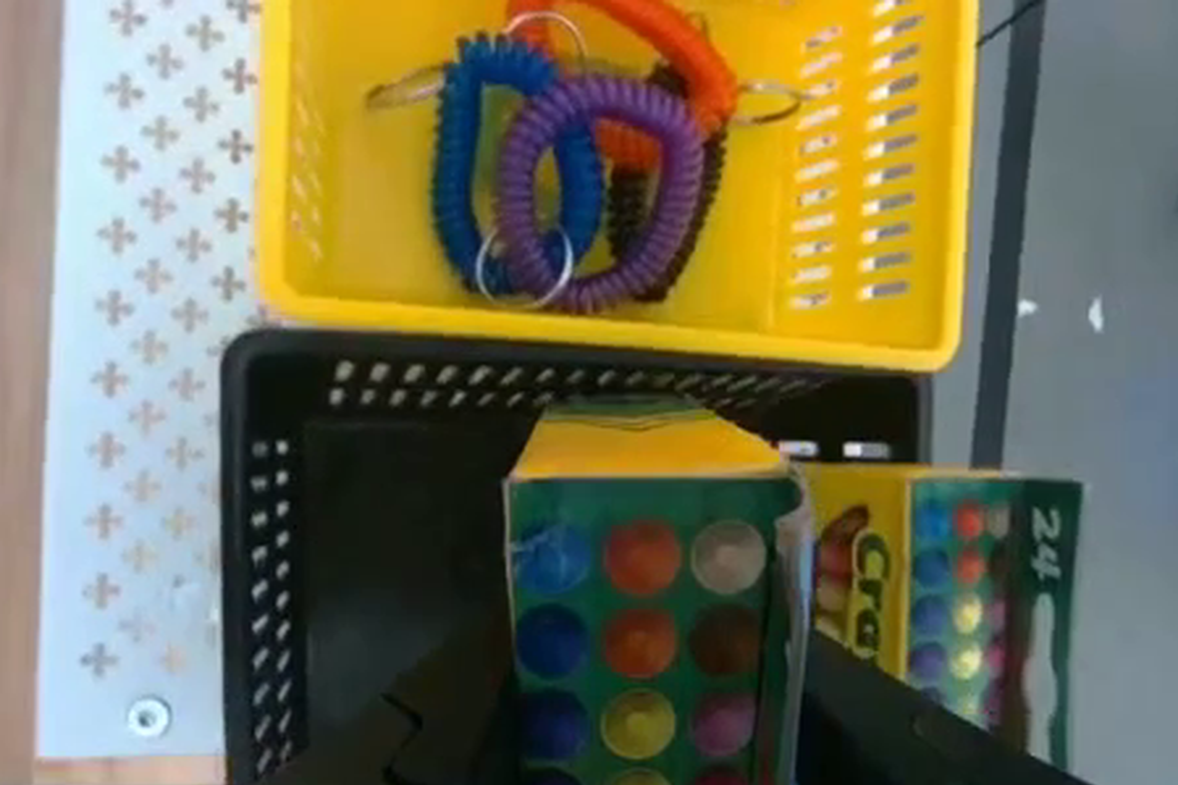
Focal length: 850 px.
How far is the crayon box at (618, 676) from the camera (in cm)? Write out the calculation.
True span ≈ 2.6 cm
Opposite edges: (518, 676), (796, 676)
Apparent span = 796 - 518 = 278 px
Distance = focal length × true span / apparent span = 850 × 2.6 / 278 = 7.9 cm
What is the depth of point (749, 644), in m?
0.079
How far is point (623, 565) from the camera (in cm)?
7.9
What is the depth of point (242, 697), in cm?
15.2
